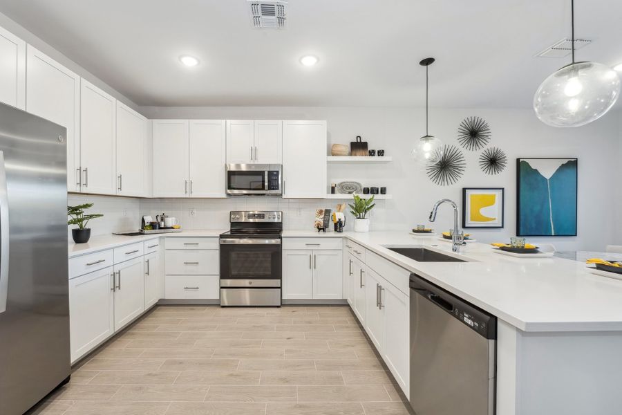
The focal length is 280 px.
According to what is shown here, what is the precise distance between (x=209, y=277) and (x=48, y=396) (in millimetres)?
1711

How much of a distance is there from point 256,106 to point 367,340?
10.6 ft

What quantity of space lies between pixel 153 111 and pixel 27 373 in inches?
133

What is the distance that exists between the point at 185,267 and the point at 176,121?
1.86 meters

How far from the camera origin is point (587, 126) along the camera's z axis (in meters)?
4.00

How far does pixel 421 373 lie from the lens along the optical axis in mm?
1428

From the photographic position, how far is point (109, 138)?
279 centimetres

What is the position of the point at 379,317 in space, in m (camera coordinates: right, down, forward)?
(0.52, 0.83, 2.13)

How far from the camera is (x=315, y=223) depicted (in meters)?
3.77

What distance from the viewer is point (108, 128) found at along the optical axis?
2771 millimetres

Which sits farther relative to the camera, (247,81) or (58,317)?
(247,81)

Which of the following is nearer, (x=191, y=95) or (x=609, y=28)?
(x=609, y=28)

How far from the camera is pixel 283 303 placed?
3.48m

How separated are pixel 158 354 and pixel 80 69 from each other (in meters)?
2.85

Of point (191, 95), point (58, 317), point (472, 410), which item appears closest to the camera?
point (472, 410)

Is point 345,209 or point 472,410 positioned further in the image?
point 345,209

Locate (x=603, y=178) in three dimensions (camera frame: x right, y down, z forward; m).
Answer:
(4.17, -0.42, 4.02)

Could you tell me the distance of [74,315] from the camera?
2012 millimetres

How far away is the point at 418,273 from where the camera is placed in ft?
4.86

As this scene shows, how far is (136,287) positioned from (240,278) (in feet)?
3.47

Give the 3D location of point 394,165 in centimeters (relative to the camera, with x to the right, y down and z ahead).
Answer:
(120, -60, 403)

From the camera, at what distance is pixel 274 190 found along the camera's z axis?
361 cm

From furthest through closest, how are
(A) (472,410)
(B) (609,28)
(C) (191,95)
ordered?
1. (C) (191,95)
2. (B) (609,28)
3. (A) (472,410)
